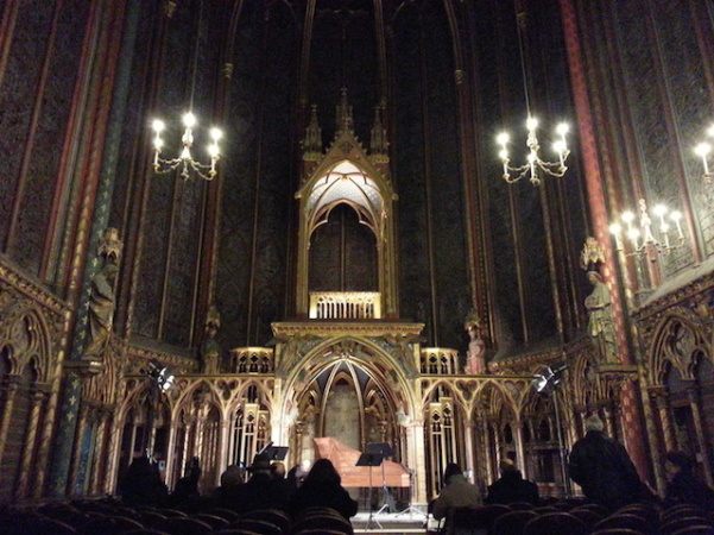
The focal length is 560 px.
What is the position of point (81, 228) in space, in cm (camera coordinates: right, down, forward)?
(-560, -78, 1130)

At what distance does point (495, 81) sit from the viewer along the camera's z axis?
19594mm

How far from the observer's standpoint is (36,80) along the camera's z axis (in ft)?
34.1

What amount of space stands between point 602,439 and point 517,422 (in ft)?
24.5

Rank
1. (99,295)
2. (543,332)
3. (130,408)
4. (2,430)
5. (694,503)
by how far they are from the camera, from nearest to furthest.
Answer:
1. (694,503)
2. (2,430)
3. (99,295)
4. (130,408)
5. (543,332)

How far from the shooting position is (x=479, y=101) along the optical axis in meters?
20.1

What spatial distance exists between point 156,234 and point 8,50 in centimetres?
716

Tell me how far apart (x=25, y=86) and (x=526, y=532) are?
35.2 ft

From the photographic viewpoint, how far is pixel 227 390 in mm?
13891

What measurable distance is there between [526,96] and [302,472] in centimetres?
1244

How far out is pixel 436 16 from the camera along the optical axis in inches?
888

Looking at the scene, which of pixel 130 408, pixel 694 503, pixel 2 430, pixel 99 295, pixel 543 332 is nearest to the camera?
pixel 694 503

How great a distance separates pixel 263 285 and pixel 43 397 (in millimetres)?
9770

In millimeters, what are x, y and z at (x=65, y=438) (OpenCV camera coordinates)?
(-5384, 3153, 10281)

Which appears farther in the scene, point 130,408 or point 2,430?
point 130,408

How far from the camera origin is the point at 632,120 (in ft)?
42.3

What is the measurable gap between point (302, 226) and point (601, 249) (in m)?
8.58

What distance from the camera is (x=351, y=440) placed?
1695 cm

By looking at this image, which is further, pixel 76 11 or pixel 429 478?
pixel 429 478

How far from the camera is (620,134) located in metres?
13.0

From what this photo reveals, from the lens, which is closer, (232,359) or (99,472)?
(99,472)

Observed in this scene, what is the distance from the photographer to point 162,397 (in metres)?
13.7

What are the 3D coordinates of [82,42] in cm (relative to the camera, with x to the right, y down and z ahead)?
(-596, -489, 1208)
